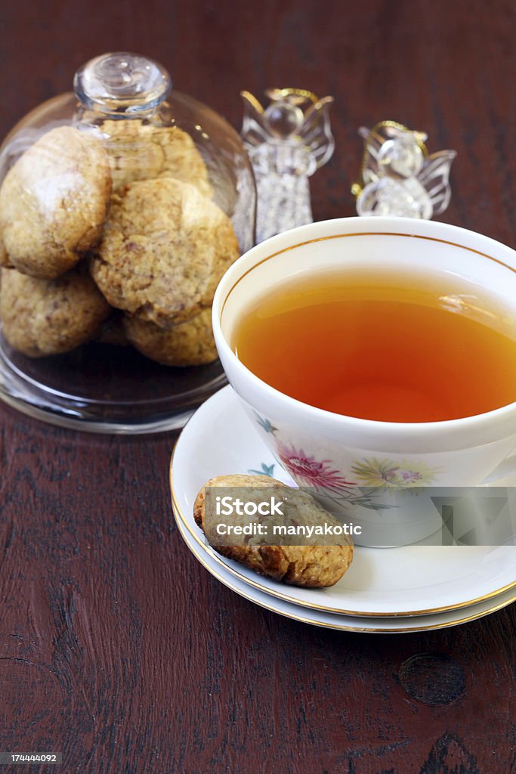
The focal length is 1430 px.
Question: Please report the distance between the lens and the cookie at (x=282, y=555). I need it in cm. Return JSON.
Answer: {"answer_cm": 42.0}

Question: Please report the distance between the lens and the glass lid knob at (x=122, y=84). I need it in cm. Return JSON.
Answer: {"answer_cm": 52.4}

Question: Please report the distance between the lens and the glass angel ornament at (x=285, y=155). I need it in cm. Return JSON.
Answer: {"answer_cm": 65.0}

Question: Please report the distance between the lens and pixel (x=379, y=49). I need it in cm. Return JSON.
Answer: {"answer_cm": 78.7}

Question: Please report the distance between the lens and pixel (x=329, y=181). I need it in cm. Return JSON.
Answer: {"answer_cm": 65.5}

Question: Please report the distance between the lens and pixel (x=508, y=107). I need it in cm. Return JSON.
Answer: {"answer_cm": 72.4}

